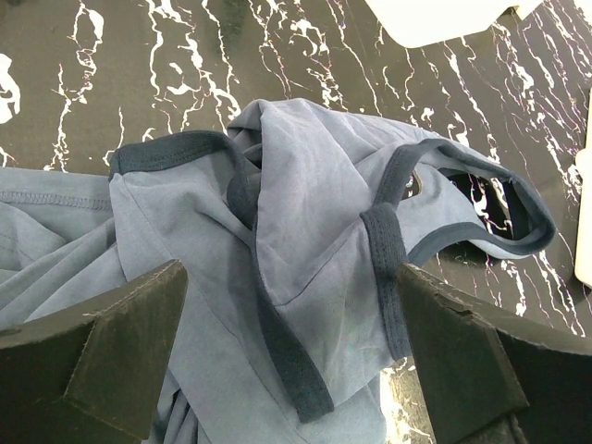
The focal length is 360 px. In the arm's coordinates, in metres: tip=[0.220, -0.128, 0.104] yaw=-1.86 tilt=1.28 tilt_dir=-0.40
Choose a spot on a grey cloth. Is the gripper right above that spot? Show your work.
Grey cloth: pixel (284, 217)
Where the gripper would land: (288, 275)
Gap right in the picture ≈ -0.003 m
Gap up in the picture ≈ 0.026 m
Picture right, in the arm's axes = (cos(yaw), sin(yaw)) = (cos(-1.86), sin(-1.86)) = (-0.285, -0.958)
Picture up, in the arm's axes = (-sin(yaw), cos(yaw)) = (0.958, -0.285)
Move = gap right × picture right + gap up × picture up = -0.003 × (-0.285, -0.958) + 0.026 × (0.958, -0.285) = (0.026, -0.005) m
Goal = tip + move = (0.220, -0.128) + (0.026, -0.005) = (0.246, -0.133) m
Distance to move = √(0.026² + (-0.005)²) = 0.026 m
Lined up (within 0.02 m)? 0.026 ≥ 0.02, so no
